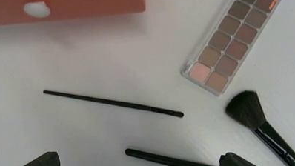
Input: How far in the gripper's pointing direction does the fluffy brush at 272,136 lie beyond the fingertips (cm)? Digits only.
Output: 10
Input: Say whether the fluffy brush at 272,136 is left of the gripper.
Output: Nope
